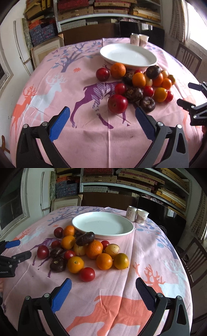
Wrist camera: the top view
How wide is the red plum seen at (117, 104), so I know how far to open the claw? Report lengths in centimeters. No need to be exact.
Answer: Approx. 4 cm
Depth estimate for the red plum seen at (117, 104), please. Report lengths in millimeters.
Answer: Approx. 146 mm
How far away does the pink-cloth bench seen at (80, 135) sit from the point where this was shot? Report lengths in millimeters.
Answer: Approx. 131 mm
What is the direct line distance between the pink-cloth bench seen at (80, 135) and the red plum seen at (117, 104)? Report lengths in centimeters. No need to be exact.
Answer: Approx. 10 cm
